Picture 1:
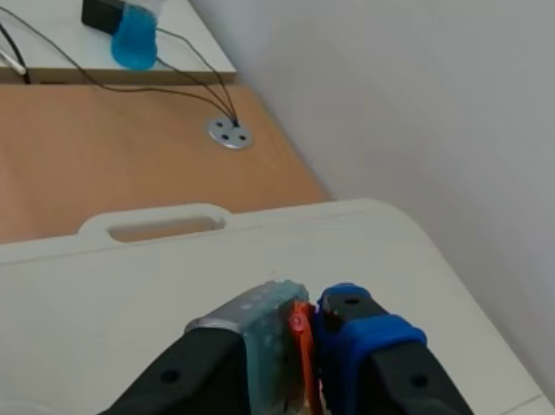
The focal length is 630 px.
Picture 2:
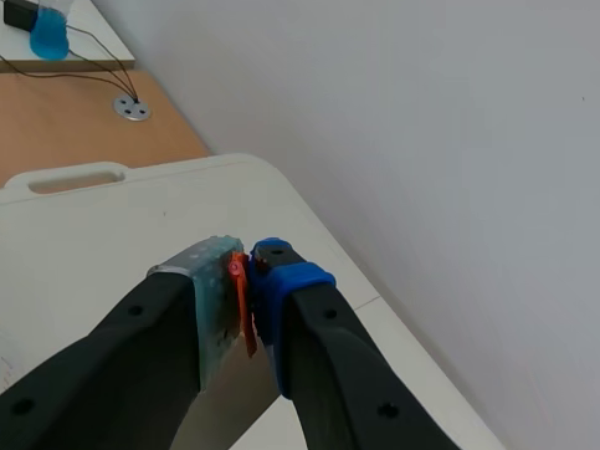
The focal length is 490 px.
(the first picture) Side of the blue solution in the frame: left.
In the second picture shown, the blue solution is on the left.
